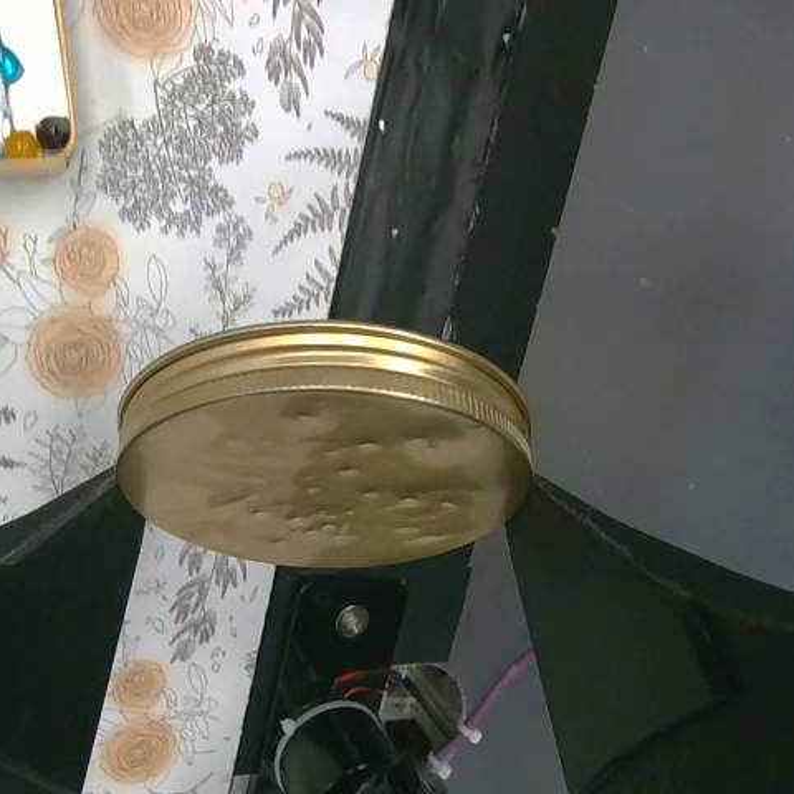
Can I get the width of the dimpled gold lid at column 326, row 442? Roughly 7.4 centimeters
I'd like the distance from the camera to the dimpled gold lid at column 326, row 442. Roughly 11.4 centimeters
